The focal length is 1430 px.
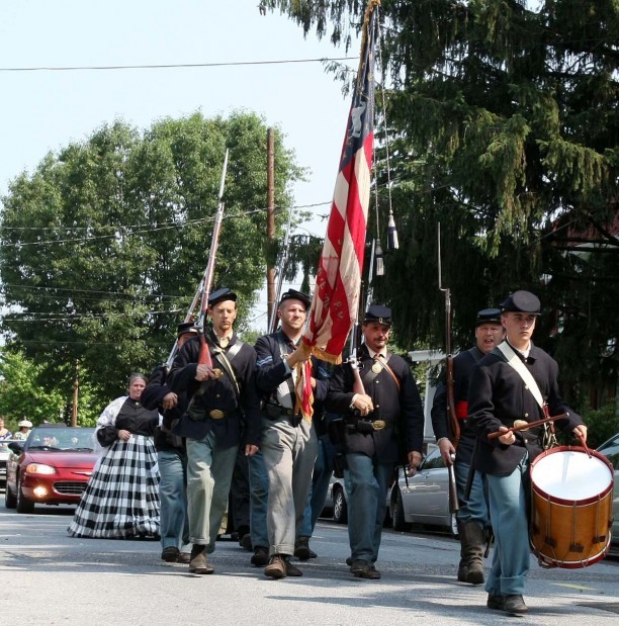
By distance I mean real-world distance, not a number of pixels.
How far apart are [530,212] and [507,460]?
12879 millimetres

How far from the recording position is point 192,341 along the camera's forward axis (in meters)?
10.6

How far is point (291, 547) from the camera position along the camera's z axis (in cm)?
1005

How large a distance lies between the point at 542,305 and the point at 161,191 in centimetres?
3289

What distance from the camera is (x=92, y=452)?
71.8 feet

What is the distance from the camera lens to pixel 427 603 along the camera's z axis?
889cm

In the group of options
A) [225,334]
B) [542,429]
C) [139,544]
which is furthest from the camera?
[139,544]

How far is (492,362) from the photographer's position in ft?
28.7

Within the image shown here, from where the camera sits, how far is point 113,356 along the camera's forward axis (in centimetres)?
5200

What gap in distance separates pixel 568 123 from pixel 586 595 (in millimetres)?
12308

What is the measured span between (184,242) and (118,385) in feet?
19.9

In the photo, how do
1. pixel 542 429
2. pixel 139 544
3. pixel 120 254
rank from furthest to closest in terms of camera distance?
pixel 120 254, pixel 139 544, pixel 542 429

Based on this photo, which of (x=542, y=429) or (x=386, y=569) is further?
(x=386, y=569)

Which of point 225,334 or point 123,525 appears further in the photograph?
point 123,525

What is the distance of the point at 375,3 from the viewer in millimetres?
10719

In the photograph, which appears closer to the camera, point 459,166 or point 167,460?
point 167,460

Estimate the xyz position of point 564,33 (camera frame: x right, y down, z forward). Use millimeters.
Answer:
(3866, -4226, 21625)

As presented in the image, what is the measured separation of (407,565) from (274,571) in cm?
233

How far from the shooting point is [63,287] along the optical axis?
52.8 metres

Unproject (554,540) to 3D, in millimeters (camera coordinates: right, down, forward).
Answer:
(1417, 1314, 8250)

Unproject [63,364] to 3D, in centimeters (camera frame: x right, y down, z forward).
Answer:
(-950, 199, 5512)

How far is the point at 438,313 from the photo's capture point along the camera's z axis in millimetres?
22703

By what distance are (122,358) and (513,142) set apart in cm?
3336
